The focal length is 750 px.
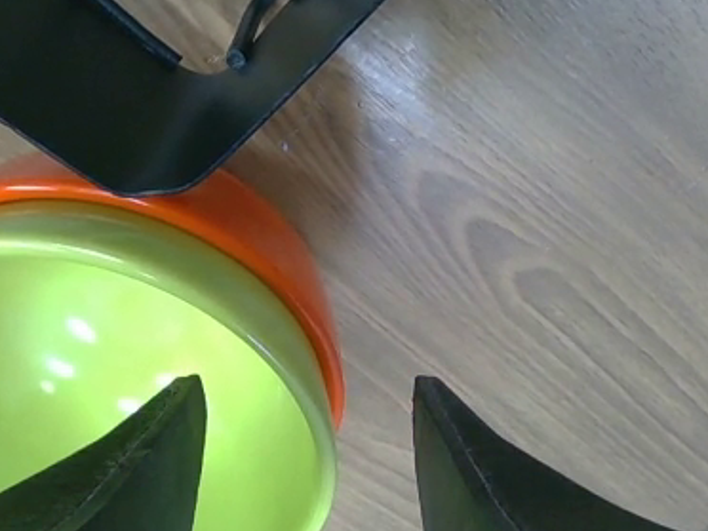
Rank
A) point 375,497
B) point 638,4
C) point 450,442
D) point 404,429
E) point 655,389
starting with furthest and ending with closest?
point 375,497 → point 404,429 → point 655,389 → point 638,4 → point 450,442

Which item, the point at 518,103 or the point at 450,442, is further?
the point at 518,103

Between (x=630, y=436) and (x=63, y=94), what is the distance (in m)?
0.21

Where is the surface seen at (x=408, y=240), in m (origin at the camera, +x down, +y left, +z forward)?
(-0.007, -0.015, 0.216)

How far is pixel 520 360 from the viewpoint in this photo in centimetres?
24.2

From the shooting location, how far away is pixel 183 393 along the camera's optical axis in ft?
0.43

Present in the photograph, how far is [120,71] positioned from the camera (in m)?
0.15

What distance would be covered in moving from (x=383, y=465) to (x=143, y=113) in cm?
17.9

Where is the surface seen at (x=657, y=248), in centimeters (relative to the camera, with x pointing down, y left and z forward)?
(-0.5, -8.5, 21.1)

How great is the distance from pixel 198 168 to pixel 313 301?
1.77 inches

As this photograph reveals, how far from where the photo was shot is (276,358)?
0.13 metres

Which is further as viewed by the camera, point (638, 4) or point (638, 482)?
point (638, 482)

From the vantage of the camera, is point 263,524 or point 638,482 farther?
point 638,482

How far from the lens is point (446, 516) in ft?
0.33

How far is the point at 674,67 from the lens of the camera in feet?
0.59

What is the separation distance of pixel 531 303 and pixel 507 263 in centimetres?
1.7

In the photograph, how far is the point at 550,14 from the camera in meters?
0.17

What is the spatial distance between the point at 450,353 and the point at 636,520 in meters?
0.17

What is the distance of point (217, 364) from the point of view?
0.20 meters

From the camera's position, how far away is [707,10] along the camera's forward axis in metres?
0.17

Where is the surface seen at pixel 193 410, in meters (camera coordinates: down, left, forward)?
(0.026, 0.029, 0.132)

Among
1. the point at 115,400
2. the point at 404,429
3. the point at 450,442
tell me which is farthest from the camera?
the point at 404,429

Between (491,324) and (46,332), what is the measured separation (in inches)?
5.11
